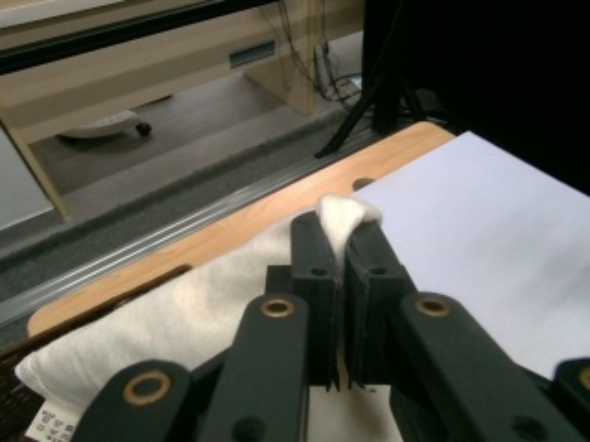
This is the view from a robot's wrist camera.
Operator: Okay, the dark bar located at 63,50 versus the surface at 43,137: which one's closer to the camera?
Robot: the dark bar located at 63,50
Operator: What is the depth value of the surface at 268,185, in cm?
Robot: 158.1 cm
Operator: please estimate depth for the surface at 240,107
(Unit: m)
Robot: 1.987 m
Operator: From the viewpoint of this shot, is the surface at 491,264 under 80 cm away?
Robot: yes
